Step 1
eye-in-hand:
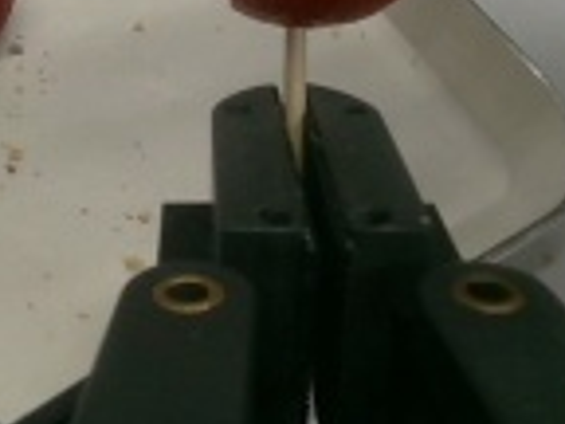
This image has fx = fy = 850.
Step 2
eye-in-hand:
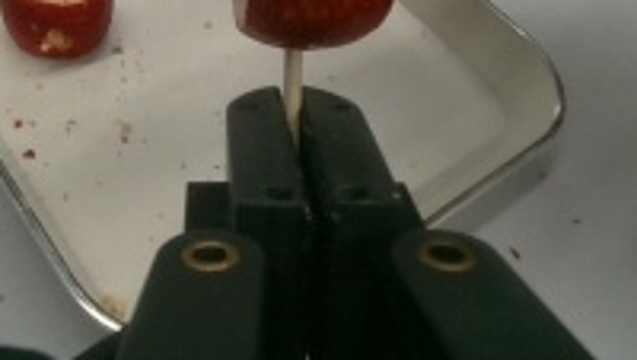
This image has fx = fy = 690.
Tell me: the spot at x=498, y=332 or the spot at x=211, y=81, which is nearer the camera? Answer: the spot at x=498, y=332
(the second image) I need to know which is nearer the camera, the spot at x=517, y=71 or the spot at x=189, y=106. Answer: the spot at x=189, y=106
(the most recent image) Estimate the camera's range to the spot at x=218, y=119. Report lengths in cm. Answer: ~18.1 centimeters
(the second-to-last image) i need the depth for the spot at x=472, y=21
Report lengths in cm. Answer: ~20.7 centimeters
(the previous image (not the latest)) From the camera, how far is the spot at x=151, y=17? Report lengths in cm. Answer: ~19.2 centimeters
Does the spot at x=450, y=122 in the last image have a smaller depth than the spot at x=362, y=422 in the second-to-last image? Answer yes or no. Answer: no
